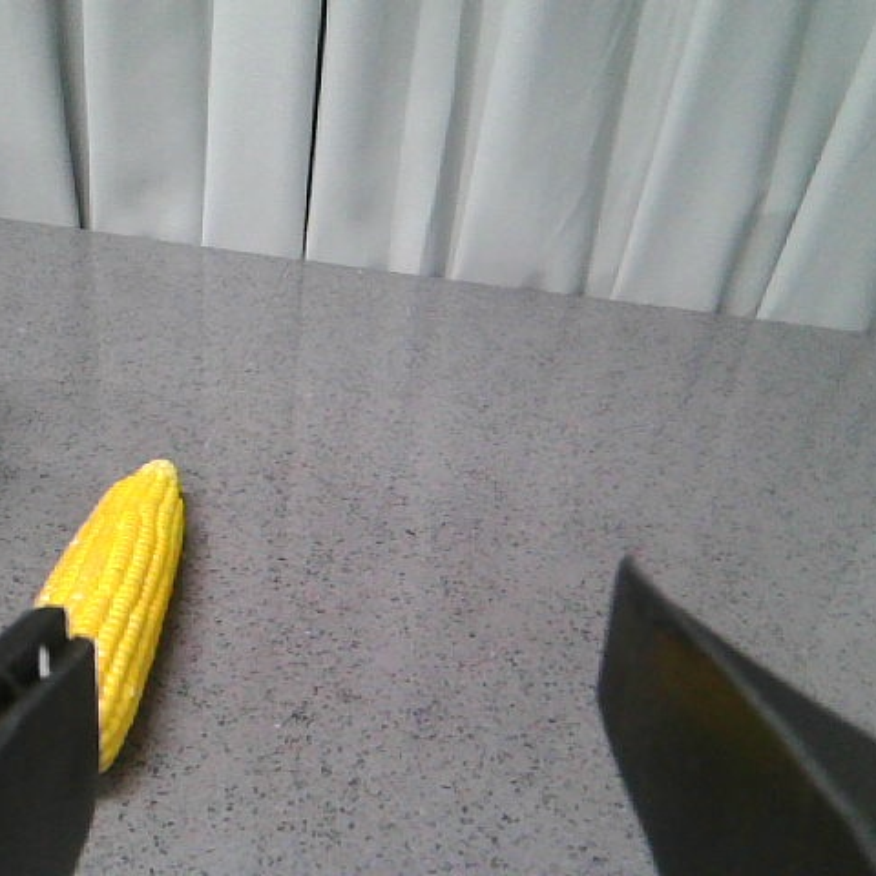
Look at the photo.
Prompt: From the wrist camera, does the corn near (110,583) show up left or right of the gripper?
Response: Going by the photo, left.

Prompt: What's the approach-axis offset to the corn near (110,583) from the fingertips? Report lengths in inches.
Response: Close to 8.3 in.

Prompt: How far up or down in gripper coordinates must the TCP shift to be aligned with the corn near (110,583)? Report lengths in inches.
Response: The gripper should go 4.5 in down.

